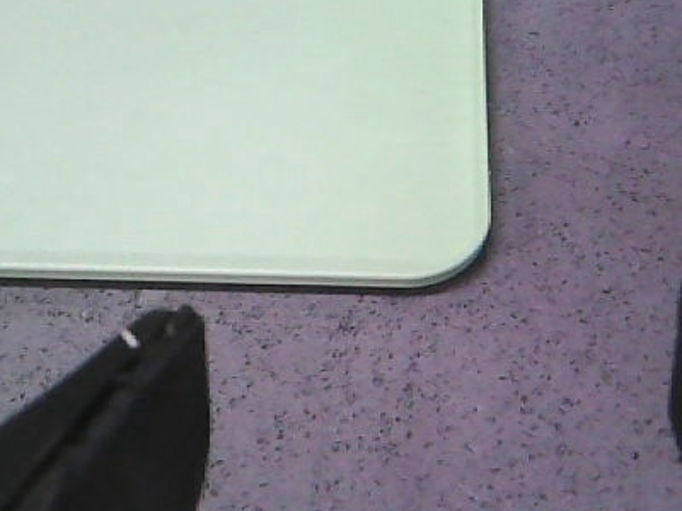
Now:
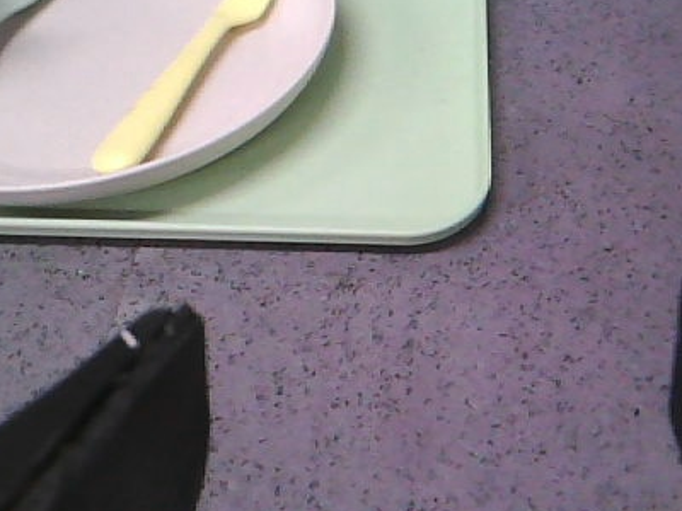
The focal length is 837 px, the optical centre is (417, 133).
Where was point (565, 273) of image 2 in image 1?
[563, 315]
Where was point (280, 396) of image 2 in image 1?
[281, 439]
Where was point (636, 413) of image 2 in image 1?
[635, 456]
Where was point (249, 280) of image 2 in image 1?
[250, 322]
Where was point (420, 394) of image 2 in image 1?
[420, 437]
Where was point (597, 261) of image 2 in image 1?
[596, 303]
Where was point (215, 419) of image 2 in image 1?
[217, 458]
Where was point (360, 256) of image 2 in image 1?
[361, 298]
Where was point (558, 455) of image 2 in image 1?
[557, 500]
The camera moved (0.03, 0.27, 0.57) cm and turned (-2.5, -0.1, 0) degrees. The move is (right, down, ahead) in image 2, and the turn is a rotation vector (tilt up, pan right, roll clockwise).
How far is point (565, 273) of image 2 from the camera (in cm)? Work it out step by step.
In image 1: (563, 315)
Lens distortion: small
Corrected for the turn = (563, 315) rotated by (2.5, 0.1, 0) degrees = (563, 277)
Shift in y = 277 - 273 = 4 px, too small to triangulate
Estimated depth ~ 32.1 cm
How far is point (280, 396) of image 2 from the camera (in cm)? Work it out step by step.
In image 1: (281, 439)
Lens distortion: small
Corrected for the turn = (281, 439) rotated by (2.5, 0.1, 0) degrees = (284, 398)
Shift in x = 284 - 280 = 4 px, too small to triangulate
Estimated depth ~ 28.5 cm
